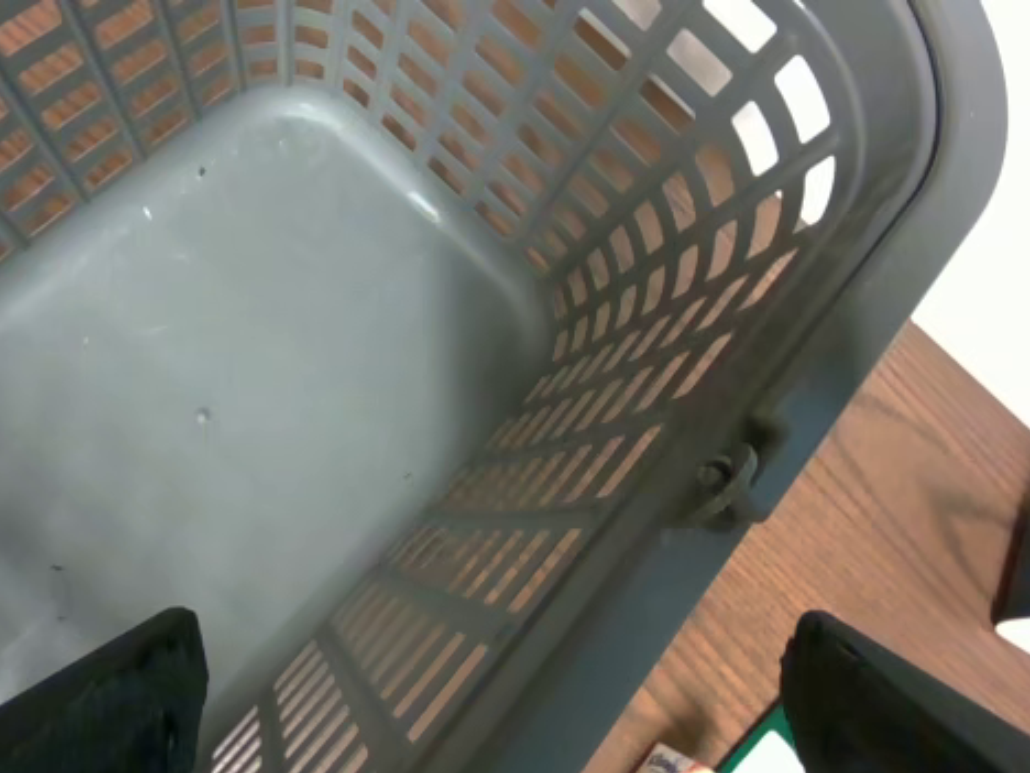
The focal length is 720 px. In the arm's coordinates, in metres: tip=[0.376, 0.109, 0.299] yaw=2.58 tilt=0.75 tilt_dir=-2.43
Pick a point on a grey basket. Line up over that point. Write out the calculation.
Grey basket: pixel (456, 329)
Spot straight below the gripper: (340, 601)
Offset right in the picture ≈ 0.056 m
Offset up in the picture ≈ 0.149 m
Picture right, in the arm's axes = (cos(yaw), sin(yaw)) = (cos(2.58), sin(2.58)) = (-0.846, 0.533)
Picture up, in the arm's axes = (-sin(yaw), cos(yaw)) = (-0.533, -0.846)
Move = offset right × picture right + offset up × picture up = 0.056 × (-0.846, 0.533) + 0.149 × (-0.533, -0.846) = (-0.127, -0.096) m
Target = tip + move = (0.376, 0.109) + (-0.127, -0.096) = (0.249, 0.013) m
Length of the move = √((-0.127)² + (-0.096)²) = 0.159 m
Lined up to begin with (within 0.02 m)? 0.159 ≥ 0.02, so no
